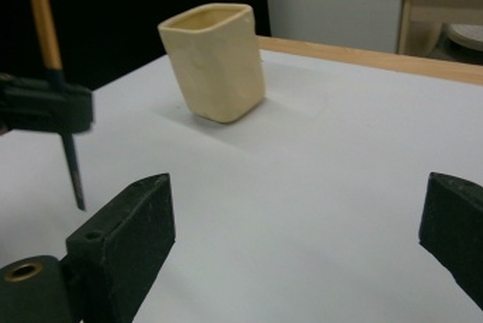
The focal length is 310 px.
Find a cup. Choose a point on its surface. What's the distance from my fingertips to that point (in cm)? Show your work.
Where the fingertips would meet: at (294, 186), depth: about 11.2 cm
Cup: at (209, 38), depth: about 28.7 cm
Ahead = object depth - fingertip depth = 28.7 - 11.2 = 17.5 cm
Right of the fingertips: about -6.6 cm
Down from the fingertips: about -12.9 cm
Total distance = sqrt(ahead^2 + right^2 + down^2) = sqrt(17.5^2 + (-6.6)^2 + (-12.9)^2) = 22.7 cm
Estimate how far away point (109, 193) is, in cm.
29.8
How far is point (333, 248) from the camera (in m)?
0.218
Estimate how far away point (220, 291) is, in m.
0.206
